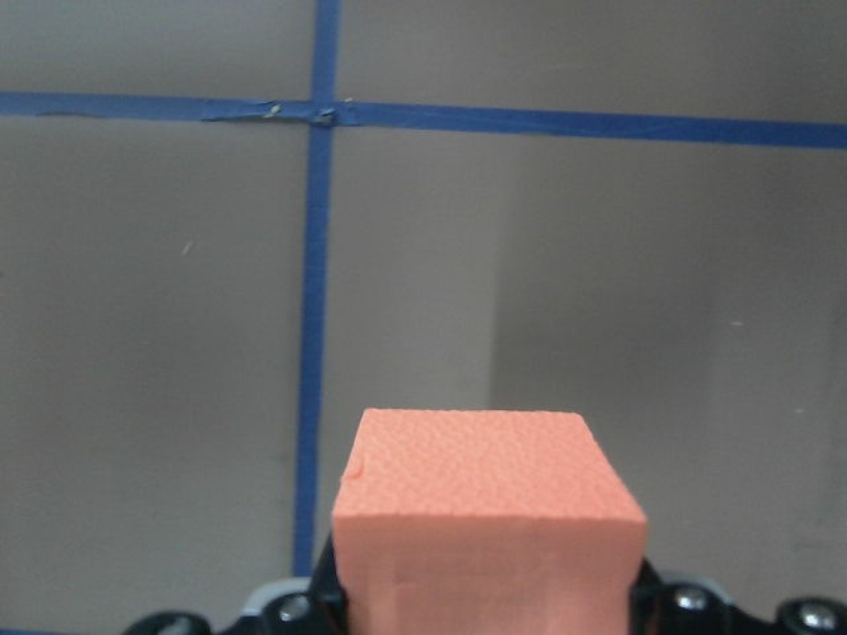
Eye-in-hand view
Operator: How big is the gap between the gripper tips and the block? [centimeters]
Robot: 5.1 cm
